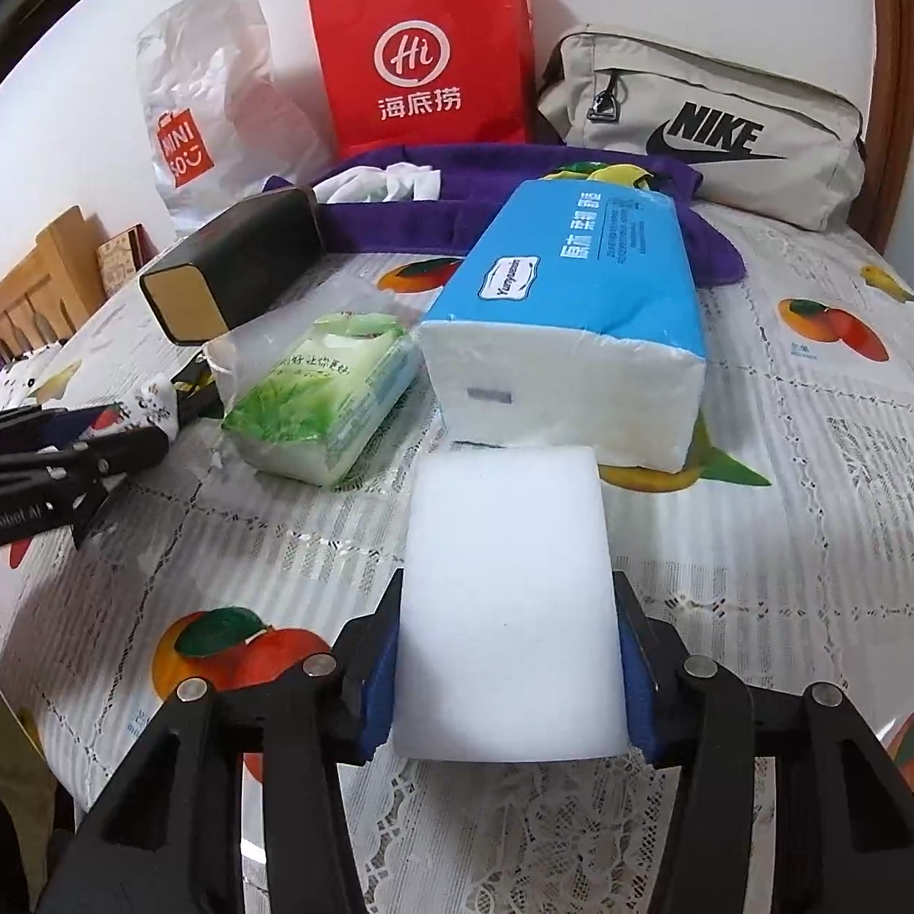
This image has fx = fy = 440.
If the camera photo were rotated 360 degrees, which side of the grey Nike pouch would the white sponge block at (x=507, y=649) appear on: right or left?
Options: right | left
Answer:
left
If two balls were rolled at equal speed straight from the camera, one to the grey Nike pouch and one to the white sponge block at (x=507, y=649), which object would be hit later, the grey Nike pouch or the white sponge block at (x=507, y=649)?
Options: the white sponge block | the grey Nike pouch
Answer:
the grey Nike pouch
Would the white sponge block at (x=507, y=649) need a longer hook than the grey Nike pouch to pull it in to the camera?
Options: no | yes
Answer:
no
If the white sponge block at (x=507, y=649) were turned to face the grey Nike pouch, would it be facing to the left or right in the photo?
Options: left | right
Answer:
right
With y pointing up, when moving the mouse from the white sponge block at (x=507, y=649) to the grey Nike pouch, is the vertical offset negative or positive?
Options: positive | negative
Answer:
positive
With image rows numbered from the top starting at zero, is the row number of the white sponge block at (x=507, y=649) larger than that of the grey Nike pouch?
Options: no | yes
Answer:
yes
